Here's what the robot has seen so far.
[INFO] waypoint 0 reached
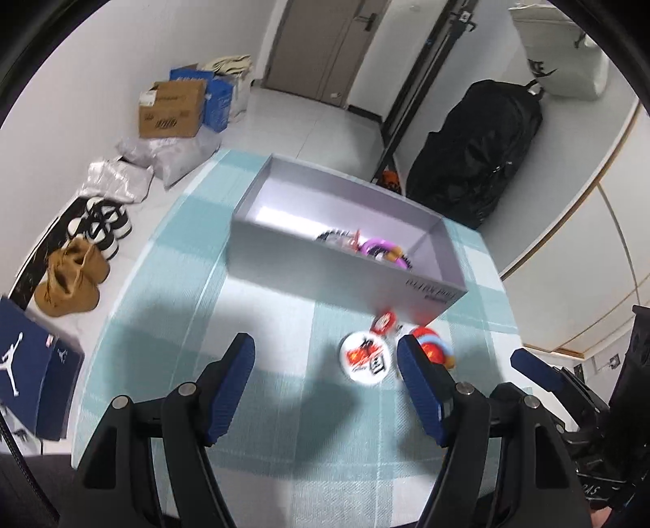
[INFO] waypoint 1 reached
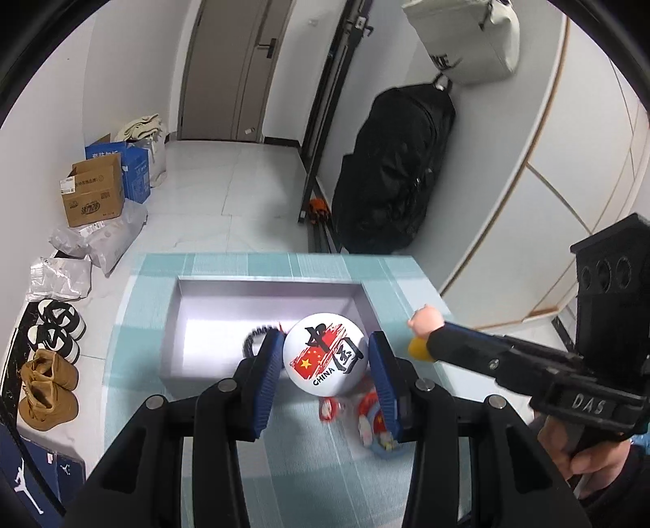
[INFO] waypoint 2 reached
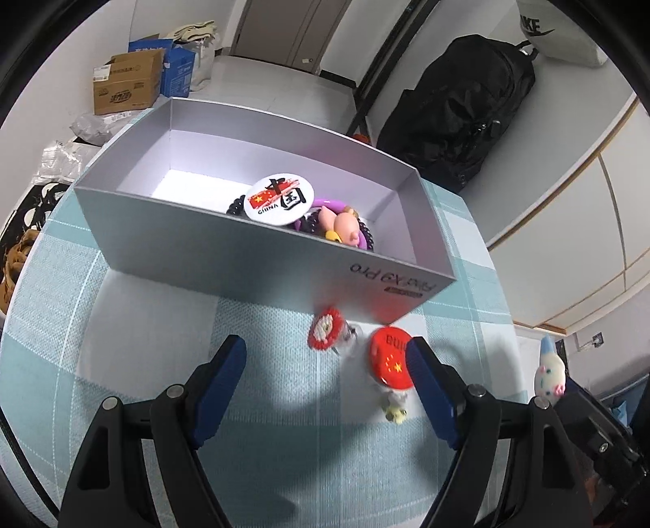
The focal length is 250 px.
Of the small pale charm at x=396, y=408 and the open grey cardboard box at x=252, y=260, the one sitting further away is the small pale charm.
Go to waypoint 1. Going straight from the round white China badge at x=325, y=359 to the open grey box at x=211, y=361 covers fifteen centimetres.
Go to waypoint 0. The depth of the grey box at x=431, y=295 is eighteen centimetres.
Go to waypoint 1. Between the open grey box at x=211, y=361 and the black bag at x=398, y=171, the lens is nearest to the open grey box.
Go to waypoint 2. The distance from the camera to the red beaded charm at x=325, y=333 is twelve centimetres.
